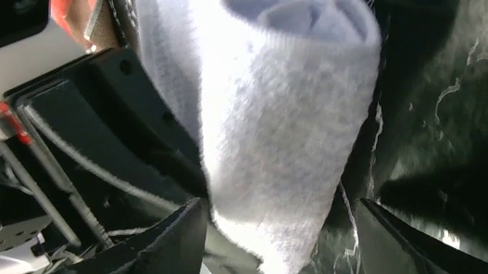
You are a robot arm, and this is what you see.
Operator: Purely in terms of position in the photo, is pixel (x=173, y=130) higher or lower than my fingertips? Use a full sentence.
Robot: In the photo, pixel (x=173, y=130) appears higher than the fingertips.
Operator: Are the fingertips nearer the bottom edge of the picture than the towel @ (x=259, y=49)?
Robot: Yes.
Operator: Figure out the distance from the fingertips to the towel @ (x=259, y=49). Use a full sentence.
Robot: The distance from the fingertips to the towel @ (x=259, y=49) is 6.7 cm.
